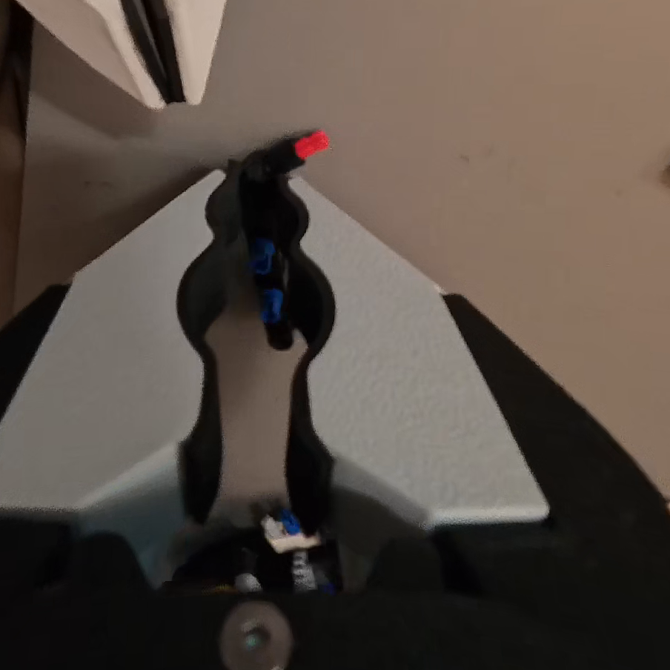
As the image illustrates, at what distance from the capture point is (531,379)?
8.6 centimetres

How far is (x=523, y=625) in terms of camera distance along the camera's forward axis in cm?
5.9

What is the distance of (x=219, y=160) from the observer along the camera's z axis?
5.84 inches

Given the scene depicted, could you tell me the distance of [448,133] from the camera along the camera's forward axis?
0.14 m

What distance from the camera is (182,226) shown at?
10.4 centimetres

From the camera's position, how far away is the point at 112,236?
0.17 m

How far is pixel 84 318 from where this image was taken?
85mm

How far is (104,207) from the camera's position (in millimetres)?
158

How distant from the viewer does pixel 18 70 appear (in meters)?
0.18
